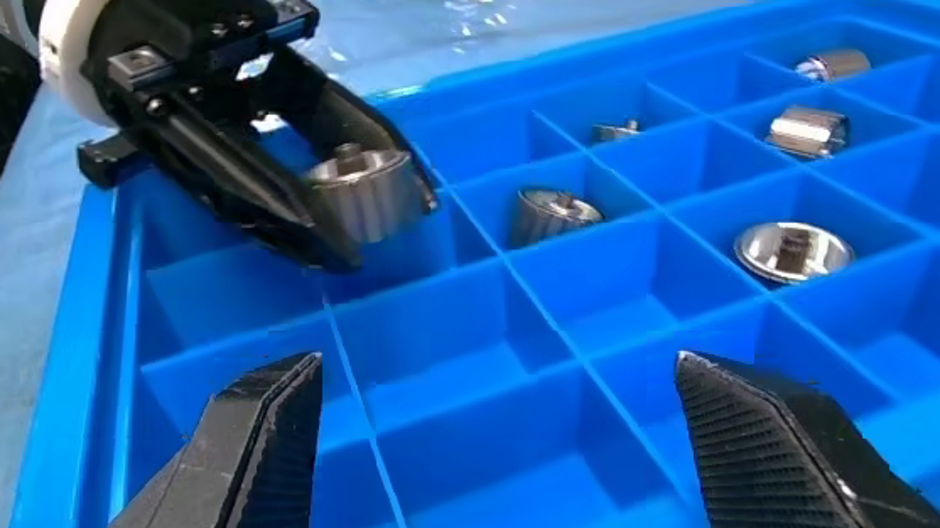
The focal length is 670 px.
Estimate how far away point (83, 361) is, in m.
0.16
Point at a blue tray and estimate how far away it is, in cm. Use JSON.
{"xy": [507, 388], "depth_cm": 16.4}
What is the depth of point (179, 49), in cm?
18.6
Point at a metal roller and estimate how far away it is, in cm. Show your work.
Position in the image: (368, 186)
Edges: (336, 215), (411, 157)
Size in pixels = √((411 − 336)² + (215 − 157)²) = 95 px
Actual size ≈ 2.7 cm
Depth = focal length × actual size ÷ size in pixels = 670 × 2.7 ÷ 95 = 19.0 cm
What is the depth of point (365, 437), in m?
0.15
